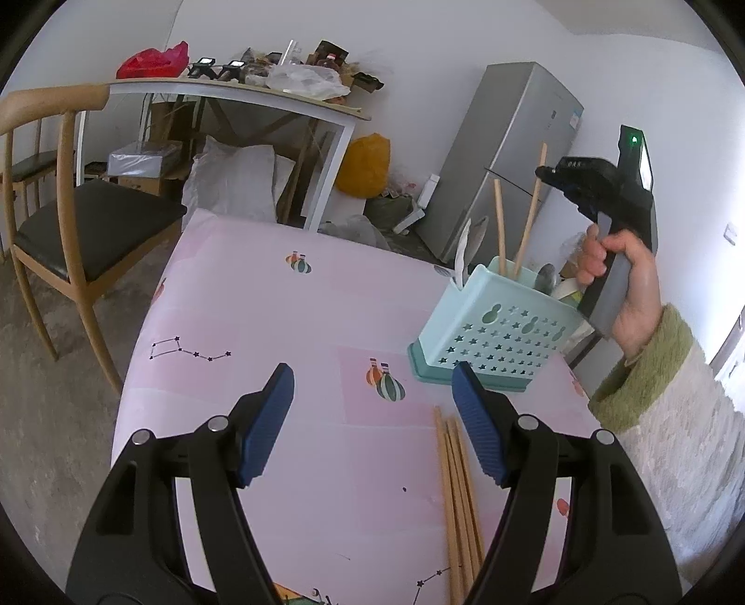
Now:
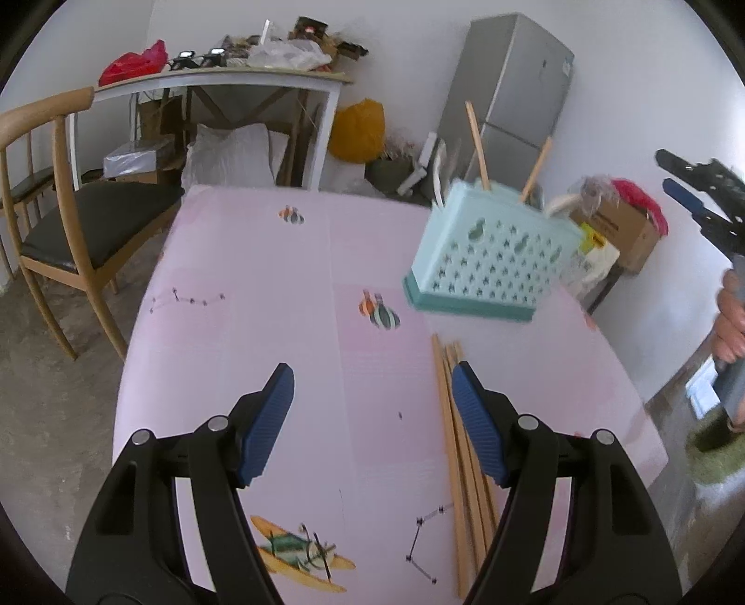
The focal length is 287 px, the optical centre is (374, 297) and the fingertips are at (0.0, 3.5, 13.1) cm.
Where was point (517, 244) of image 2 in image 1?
[525, 325]
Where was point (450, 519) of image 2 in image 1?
[446, 580]
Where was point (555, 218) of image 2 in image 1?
[564, 301]
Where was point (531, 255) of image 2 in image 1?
[536, 335]
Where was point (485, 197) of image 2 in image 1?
[505, 283]
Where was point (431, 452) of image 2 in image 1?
[430, 523]
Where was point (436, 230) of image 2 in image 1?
[451, 309]
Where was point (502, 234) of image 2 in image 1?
[513, 316]
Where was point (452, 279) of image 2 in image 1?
[460, 355]
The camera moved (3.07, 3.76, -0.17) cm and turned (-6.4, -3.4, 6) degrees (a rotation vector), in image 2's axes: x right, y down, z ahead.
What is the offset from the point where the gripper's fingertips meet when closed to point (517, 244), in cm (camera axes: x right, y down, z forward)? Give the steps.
Match in image 1: (525, 325)
Lens distortion: too large to triangulate
Depth: about 27.5 cm
Right of the camera: about 15.2 cm
Down from the camera: about -5.6 cm
From the fingertips = (right, down, depth) - fingertips = (15.2, -5.6, 27.5) - (0.0, 3.5, 13.1) = (15.2, -9.1, 14.4) cm
If I closed now, would that point be between the fingertips? no
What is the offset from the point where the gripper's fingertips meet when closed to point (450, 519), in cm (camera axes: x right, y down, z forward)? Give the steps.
Match in image 1: (446, 580)
Lens distortion: too large to triangulate
Depth: about 14.9 cm
Right of the camera: about 5.2 cm
Down from the camera: about 15.4 cm
From the fingertips = (right, down, depth) - fingertips = (5.2, 15.4, 14.9) - (0.0, 3.5, 13.1) = (5.2, 11.9, 1.8) cm
If I closed now, would that point be between the fingertips? no
